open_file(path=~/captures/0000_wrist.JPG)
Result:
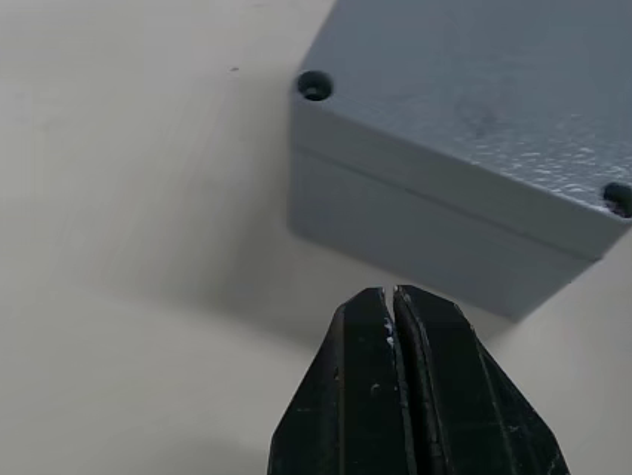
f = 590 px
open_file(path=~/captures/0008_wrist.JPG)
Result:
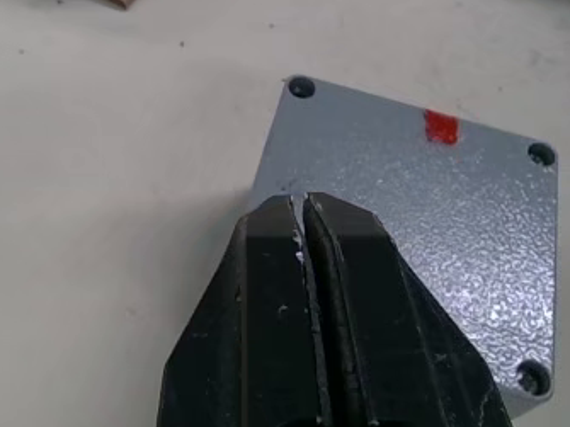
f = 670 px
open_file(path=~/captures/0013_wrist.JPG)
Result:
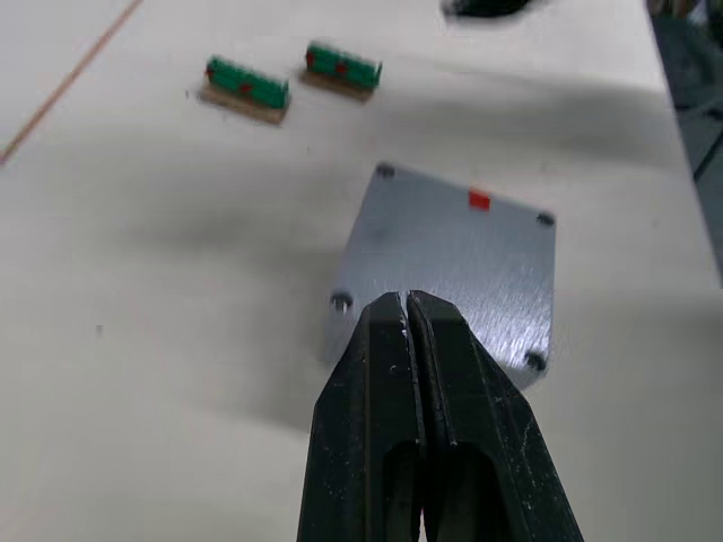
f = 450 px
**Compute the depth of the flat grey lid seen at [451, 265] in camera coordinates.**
159 mm

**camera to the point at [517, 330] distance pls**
150 mm

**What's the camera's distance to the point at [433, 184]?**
177 mm

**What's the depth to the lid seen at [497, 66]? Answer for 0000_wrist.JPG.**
120 mm

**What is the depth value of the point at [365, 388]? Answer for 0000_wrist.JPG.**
66 mm

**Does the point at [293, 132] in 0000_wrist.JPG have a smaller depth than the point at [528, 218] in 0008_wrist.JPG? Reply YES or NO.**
YES

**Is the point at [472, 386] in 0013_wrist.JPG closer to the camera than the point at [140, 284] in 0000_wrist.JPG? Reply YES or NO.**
YES

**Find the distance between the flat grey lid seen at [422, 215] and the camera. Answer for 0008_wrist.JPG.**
167 mm

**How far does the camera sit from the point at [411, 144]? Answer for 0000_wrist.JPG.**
111 mm

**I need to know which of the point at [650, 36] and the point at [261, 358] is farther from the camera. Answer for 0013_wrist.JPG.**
the point at [650, 36]

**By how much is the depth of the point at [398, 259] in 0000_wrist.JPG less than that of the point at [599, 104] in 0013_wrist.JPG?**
172 mm

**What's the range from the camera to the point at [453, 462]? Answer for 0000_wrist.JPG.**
57 mm

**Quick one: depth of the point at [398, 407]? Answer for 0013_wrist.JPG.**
61 mm

